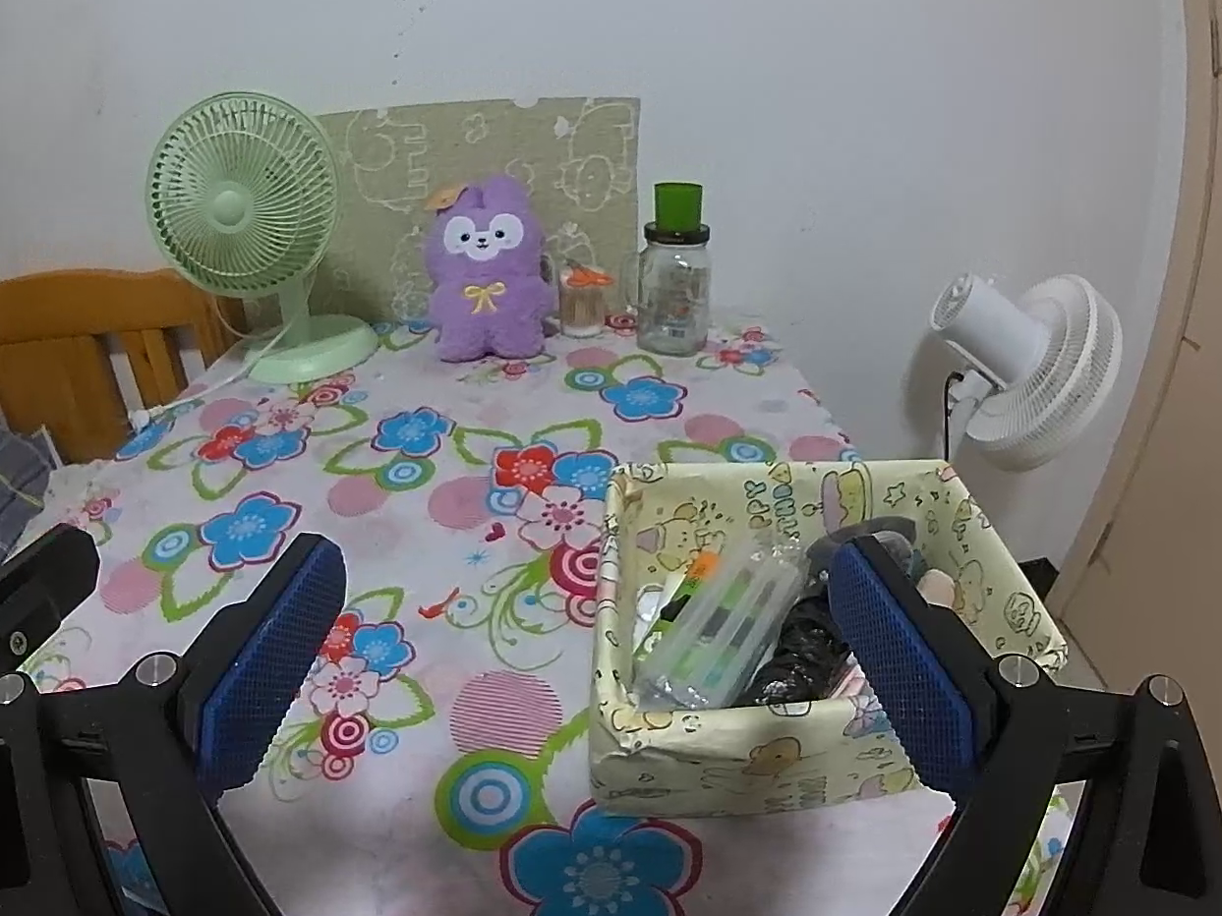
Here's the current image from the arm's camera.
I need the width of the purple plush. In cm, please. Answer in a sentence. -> The real-world width of the purple plush is close to 12.8 centimetres.
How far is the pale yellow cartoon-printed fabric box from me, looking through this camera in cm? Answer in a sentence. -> From where the picture was taken, the pale yellow cartoon-printed fabric box is about 17.4 centimetres away.
